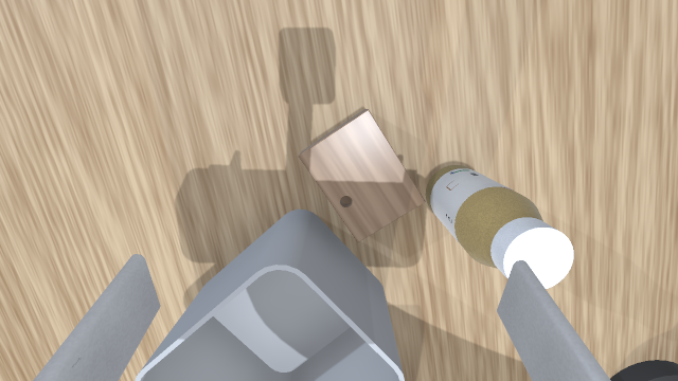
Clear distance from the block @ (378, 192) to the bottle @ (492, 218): 0.6 centimetres
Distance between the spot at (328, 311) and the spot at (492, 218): 16.6 centimetres
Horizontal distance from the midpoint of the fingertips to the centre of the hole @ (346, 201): 1.4 centimetres
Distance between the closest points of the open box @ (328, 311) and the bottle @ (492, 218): 6.8 centimetres
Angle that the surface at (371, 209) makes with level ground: 0°
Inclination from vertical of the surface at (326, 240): 0°
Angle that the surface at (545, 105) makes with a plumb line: 90°
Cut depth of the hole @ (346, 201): 0.9 centimetres
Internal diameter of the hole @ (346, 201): 0.8 centimetres
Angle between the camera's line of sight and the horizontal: 76°
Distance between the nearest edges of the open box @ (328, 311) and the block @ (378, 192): 1.5 centimetres
